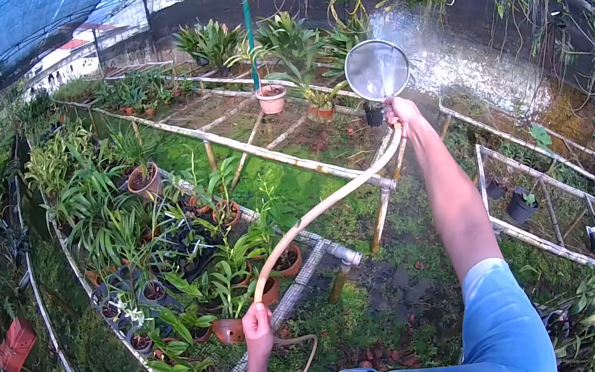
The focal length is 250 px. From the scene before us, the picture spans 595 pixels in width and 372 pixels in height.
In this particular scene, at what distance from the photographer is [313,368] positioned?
3.752 ft

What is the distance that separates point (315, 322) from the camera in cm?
138.2

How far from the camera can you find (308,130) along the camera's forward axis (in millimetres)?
2900

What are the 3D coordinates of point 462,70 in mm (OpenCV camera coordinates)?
(2261, -1622, 2687)

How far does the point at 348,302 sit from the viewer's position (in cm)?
145.3

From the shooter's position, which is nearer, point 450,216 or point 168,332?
point 450,216

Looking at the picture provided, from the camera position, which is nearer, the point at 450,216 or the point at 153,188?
the point at 450,216

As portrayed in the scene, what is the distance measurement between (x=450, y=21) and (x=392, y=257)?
2.962m

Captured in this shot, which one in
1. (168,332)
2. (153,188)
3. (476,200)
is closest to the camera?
(476,200)

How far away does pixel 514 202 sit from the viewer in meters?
1.098

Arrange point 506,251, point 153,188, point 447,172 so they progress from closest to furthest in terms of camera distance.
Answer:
point 447,172
point 153,188
point 506,251

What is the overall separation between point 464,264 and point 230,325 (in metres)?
0.780

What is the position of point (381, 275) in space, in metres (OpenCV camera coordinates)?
(0.569, 0.614, 1.585)

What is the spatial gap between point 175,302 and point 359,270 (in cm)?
117.9

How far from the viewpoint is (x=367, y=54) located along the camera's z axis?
0.649 meters

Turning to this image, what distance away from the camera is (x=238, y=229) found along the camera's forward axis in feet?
4.167

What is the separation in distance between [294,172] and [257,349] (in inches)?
83.62

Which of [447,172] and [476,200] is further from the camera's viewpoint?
[447,172]

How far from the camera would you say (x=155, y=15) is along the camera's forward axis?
348.8 cm

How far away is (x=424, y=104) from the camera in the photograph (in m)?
3.223

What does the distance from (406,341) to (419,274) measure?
20.45 inches

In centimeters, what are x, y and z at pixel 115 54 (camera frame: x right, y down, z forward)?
(-437.0, -312.8, 423.5)

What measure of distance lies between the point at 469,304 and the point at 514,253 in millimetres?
2171
